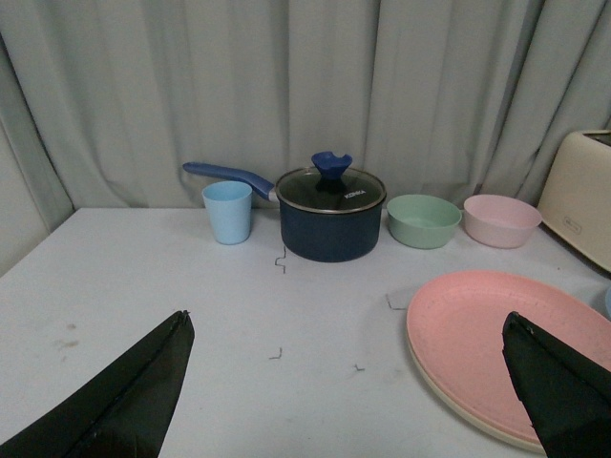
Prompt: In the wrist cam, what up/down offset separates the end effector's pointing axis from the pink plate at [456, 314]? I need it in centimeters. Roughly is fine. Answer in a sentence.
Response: Measured in the wrist cam image, the pink plate at [456, 314]'s vertical distance from the end effector's aim line is 24 centimetres down.

